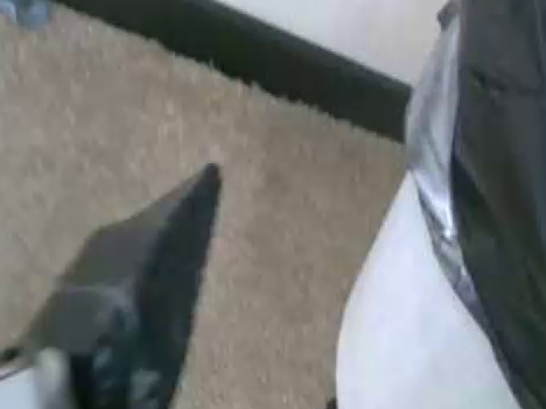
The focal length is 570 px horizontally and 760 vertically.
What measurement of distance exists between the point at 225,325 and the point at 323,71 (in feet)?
0.589

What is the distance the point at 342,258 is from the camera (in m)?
0.481

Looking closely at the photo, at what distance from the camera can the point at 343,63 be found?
0.485m

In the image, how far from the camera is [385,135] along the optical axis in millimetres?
519

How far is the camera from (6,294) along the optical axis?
40.6 centimetres

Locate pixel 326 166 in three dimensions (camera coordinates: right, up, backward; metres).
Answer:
(0.049, 0.025, -0.504)

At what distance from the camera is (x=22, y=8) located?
47.4 cm

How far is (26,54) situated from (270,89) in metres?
0.192

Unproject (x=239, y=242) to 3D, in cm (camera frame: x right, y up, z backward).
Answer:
(-2.4, -2.3, -46.1)

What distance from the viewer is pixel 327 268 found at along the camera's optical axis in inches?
18.67

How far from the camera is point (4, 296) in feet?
1.331

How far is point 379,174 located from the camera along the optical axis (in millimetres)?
515

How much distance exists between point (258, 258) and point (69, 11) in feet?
0.718

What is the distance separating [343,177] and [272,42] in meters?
0.108

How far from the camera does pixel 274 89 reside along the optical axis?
0.507 meters

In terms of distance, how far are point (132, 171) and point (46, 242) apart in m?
0.070

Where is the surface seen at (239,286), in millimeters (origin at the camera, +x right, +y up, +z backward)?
(-23, -47, -450)

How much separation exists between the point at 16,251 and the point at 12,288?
0.020 metres
